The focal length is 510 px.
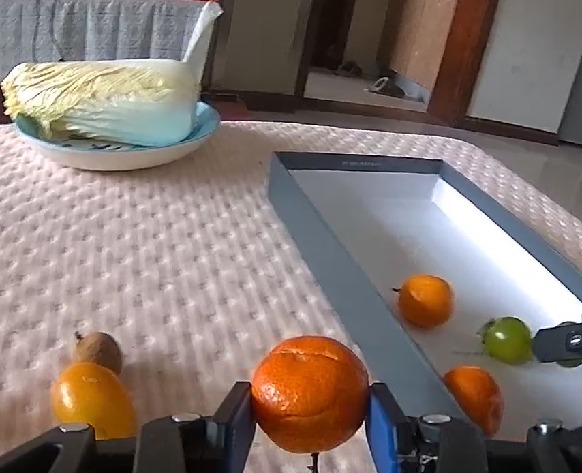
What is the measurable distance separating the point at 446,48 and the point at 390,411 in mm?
2957

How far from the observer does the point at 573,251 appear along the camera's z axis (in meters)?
0.455

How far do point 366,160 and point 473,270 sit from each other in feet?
0.444

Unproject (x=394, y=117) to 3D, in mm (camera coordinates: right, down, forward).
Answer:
(572, -673, 2765)

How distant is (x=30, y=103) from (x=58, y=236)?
18.3 centimetres

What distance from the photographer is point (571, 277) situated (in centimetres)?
32.6

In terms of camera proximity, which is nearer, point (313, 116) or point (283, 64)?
point (283, 64)

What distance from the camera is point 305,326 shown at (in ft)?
0.959

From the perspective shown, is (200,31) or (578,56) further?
(578,56)

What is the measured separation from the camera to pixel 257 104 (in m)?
2.282

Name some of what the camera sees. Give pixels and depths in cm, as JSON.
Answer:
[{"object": "plate", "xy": [122, 157], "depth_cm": 40.8}, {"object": "small brown fruit", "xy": [100, 352], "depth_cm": 21.8}, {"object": "grey tray", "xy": [346, 264], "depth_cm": 28.7}, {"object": "yellow-orange fruit", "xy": [91, 399], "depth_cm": 18.7}]

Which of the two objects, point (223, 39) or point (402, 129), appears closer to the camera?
point (223, 39)

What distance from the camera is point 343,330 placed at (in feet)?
0.964

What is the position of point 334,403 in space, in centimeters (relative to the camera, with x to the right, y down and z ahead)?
(1.2, 4.6, 13.5)

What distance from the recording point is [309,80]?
3.038 m

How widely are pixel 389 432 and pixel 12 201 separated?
1.177 ft

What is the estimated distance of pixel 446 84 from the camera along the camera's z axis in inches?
108.39

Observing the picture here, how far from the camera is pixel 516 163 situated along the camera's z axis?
2.534 m
